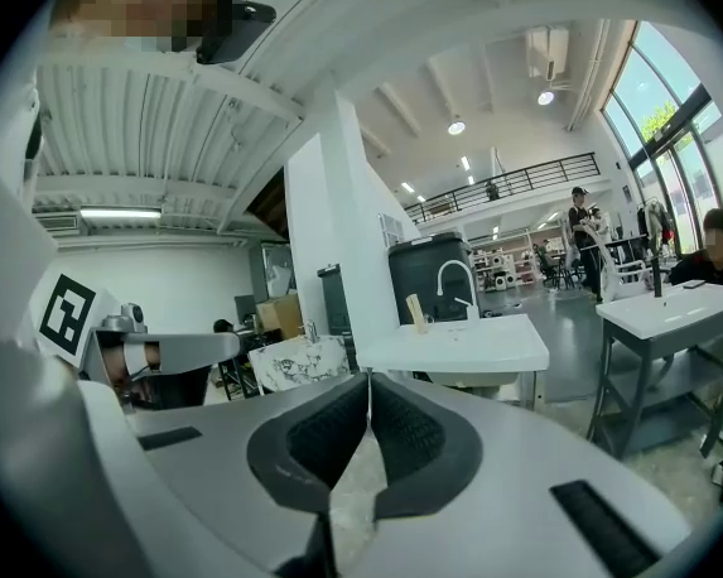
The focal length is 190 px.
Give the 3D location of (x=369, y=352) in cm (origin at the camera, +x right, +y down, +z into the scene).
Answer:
(3.3, 28.7, 83.6)

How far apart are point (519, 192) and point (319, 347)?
236.75 inches

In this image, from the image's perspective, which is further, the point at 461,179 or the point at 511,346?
the point at 461,179

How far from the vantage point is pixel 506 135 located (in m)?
3.62

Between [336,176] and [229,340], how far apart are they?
3.971 feet

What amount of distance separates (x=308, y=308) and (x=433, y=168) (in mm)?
5831

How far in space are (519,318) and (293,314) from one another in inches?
71.87

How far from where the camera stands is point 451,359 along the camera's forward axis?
582 millimetres

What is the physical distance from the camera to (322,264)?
191.7 centimetres

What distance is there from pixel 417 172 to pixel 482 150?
2.15 meters

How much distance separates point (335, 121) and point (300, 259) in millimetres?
1225

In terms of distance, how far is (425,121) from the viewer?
441.1 centimetres

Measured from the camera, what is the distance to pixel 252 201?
8.452 ft

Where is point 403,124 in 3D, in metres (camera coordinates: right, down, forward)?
(1.226, -5.020, 4.579)

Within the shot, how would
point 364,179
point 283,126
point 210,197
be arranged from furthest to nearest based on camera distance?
point 210,197 → point 283,126 → point 364,179

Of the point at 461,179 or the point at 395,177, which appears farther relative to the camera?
the point at 395,177

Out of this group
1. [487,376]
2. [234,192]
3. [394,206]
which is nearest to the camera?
[487,376]

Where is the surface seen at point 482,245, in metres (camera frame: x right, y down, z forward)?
(3.358, -1.193, 4.634)

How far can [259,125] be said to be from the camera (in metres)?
1.42

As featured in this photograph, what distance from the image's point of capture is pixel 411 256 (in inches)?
47.10

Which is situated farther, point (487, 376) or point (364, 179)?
point (364, 179)

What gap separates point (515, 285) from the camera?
4.06m

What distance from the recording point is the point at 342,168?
1.06 meters
